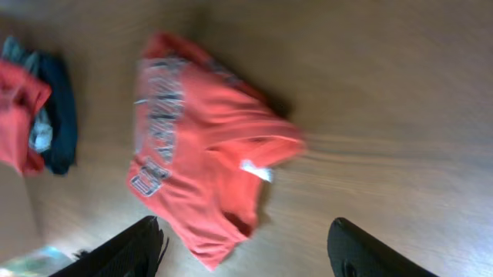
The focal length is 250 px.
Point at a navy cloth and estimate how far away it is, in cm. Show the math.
Location: (58, 156)
Opposite edges: (56, 59), (60, 174)
Size in the image = sqrt((60 - 56)**2 + (174 - 59)**2) = 115 px
Actual size ~ 26.4 cm
Distance from the camera = focal length * actual size / size in the image = 250 * 26.4 / 115 = 57.4 cm
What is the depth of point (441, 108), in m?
0.202
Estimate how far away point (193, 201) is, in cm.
32.6
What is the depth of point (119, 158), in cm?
48.4
